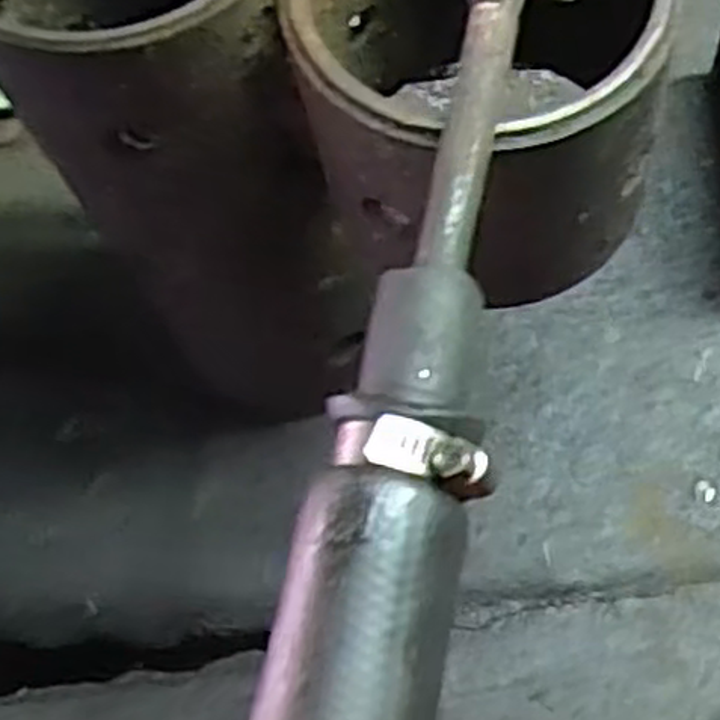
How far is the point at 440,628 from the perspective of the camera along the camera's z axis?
184 mm

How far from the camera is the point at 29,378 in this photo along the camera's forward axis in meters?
0.451

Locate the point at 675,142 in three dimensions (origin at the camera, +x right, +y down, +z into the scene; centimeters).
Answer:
(14.4, -9.9, 47.3)

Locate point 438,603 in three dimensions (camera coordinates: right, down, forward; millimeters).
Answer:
(14, 42, 183)

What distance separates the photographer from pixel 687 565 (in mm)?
403

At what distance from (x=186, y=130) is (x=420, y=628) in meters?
0.144

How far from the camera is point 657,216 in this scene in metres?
0.459

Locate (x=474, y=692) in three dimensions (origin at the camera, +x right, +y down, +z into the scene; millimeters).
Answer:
(44, 125, 399)

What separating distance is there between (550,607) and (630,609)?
31 millimetres

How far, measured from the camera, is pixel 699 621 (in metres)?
0.395

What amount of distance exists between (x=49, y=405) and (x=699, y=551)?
0.878ft

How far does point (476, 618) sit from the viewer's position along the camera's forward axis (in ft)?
1.335

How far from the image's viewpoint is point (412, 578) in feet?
0.576

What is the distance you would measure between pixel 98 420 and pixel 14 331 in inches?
1.86

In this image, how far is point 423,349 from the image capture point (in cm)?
18.8

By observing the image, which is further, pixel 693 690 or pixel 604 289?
pixel 604 289

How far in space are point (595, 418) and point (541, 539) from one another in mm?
55

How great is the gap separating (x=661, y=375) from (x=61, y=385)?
0.245 m

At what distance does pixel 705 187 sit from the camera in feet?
1.508

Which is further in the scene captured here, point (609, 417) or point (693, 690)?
point (609, 417)
